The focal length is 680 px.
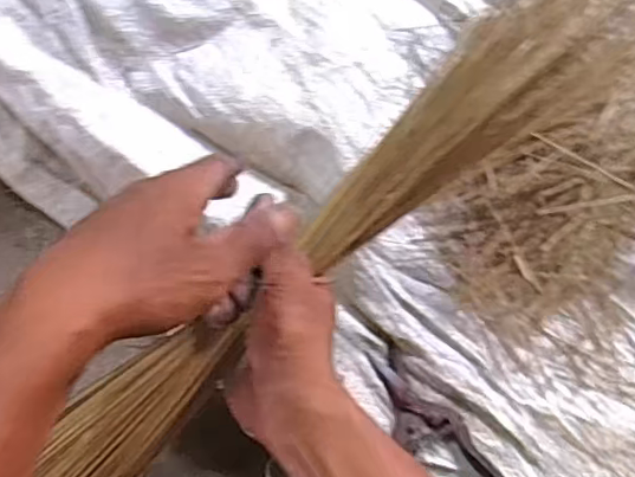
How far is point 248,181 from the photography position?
1.793 ft

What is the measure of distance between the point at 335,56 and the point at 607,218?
24.2 centimetres

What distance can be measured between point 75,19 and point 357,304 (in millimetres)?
326

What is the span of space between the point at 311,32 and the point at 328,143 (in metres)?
0.10

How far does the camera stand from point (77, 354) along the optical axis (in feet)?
0.93

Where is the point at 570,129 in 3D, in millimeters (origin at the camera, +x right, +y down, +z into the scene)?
(192, -86, 548)

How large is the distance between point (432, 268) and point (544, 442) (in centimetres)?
15.2

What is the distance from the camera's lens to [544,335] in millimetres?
561

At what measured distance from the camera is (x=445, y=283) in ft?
1.83

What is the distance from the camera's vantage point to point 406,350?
0.55m

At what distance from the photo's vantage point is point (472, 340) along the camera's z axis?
21.89 inches

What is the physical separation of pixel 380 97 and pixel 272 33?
104mm

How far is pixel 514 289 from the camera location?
1.820 feet

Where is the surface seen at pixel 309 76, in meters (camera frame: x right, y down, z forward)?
(-0.008, -0.132, 0.542)

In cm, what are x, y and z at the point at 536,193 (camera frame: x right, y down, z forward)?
(16.5, -3.7, 54.8)

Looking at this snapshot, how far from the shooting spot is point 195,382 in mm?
422

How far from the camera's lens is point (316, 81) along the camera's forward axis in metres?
0.54

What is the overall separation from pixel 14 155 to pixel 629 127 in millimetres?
480
